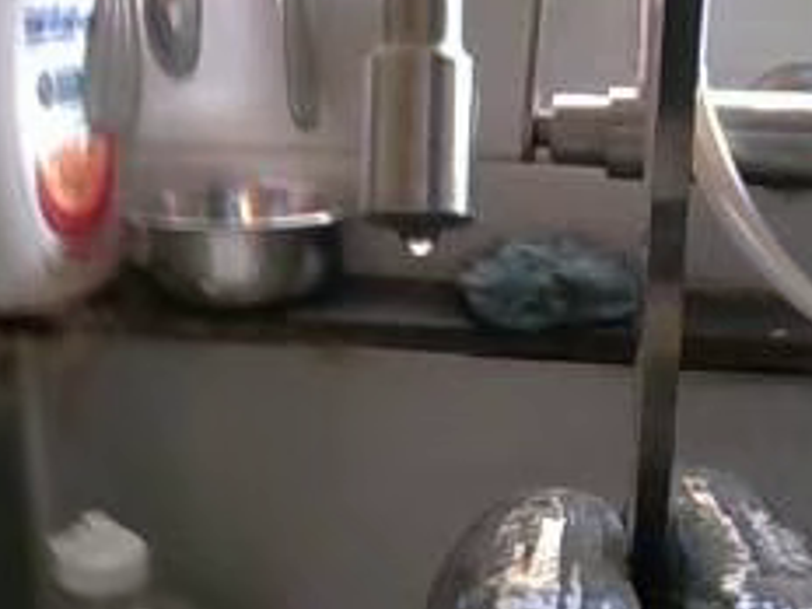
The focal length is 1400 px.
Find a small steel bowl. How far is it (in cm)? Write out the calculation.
Position in the image: (218, 246)
Edge pixels: (136, 253), (339, 240)
Apparent span = √((339 - 136)² + (253 - 240)²) = 203 px
Actual span ≈ 7.3 cm
Distance = focal length · actual span / apparent span = 1400 · 7.3 / 203 = 50.3 cm
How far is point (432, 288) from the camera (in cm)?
51.1
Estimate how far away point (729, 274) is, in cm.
48.1
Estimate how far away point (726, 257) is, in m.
0.478
